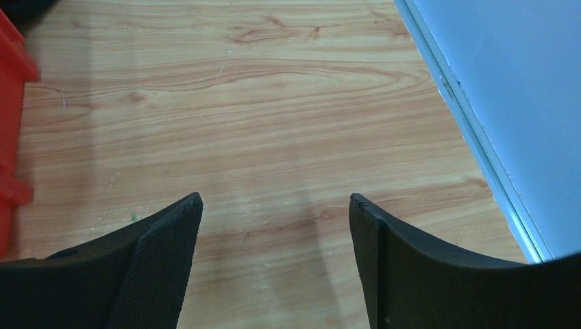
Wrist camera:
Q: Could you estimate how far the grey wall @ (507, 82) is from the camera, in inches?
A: 11.8 in
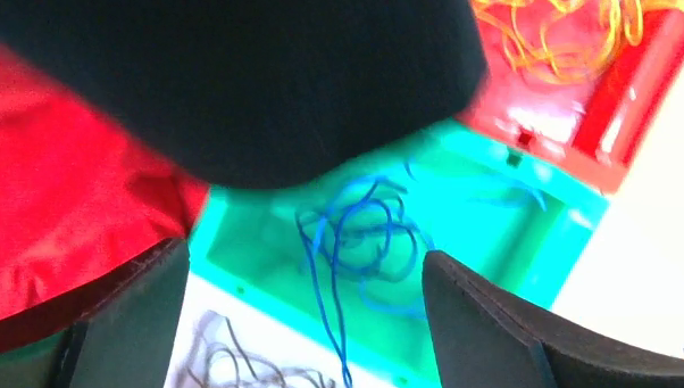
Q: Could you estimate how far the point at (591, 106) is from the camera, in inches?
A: 10.5 in
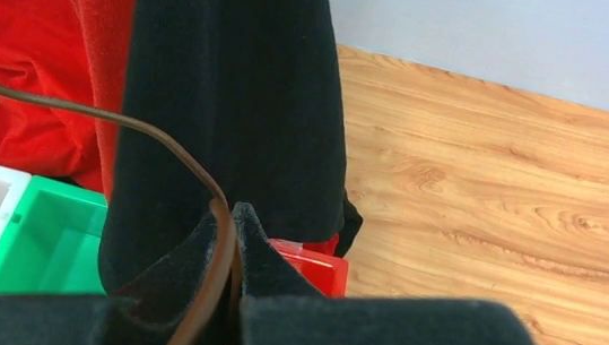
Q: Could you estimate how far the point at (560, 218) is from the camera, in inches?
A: 19.9 in
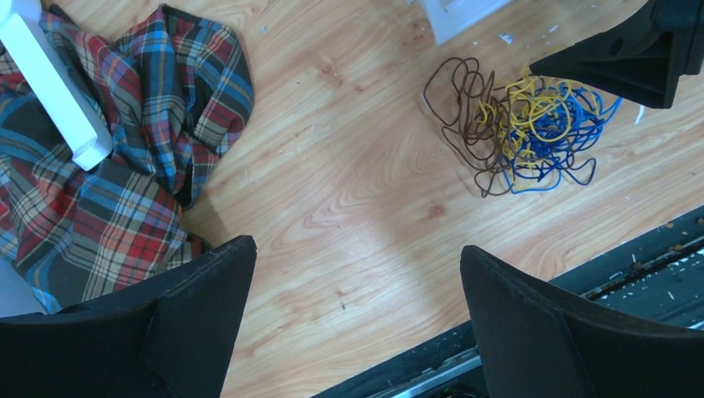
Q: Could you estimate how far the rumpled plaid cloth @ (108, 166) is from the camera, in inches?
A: 12.1 in
